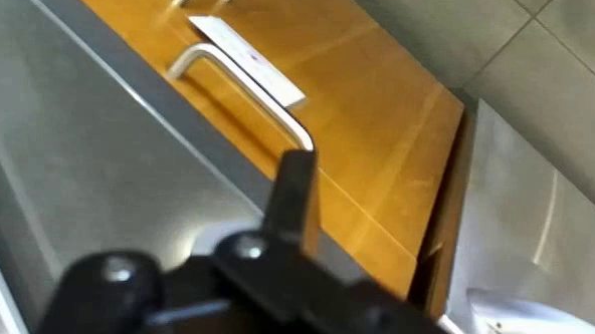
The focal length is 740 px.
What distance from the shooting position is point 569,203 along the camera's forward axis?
0.928 meters

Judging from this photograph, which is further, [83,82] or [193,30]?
[193,30]

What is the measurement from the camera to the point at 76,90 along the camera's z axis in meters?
0.367

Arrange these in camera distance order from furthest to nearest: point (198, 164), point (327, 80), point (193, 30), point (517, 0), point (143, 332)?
1. point (517, 0)
2. point (327, 80)
3. point (193, 30)
4. point (198, 164)
5. point (143, 332)

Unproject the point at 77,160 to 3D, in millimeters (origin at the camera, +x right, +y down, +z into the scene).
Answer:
(-106, -4, 376)

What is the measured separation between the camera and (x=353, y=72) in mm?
769

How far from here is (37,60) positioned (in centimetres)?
36.9

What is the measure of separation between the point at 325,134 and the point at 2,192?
252mm

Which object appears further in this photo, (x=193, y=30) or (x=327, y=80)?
(x=327, y=80)

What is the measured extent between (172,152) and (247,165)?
0.039 m

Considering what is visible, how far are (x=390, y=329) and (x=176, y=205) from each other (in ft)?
0.929

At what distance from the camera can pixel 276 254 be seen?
117 mm

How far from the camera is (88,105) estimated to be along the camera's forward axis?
14.44 inches

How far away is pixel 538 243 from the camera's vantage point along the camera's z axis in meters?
0.655

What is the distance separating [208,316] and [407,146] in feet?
1.970

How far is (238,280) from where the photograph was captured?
0.362 ft

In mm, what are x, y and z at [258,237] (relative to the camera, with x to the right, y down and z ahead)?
(-6, 11, 121)

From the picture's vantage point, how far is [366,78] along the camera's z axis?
78.7cm

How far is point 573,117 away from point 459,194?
22.82 inches

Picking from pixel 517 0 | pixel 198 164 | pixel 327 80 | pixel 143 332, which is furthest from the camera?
pixel 517 0

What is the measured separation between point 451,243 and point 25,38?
0.296 meters

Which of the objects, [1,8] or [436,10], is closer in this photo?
[1,8]

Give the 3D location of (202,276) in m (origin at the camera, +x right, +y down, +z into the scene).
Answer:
(-0.014, 0.017, 0.119)
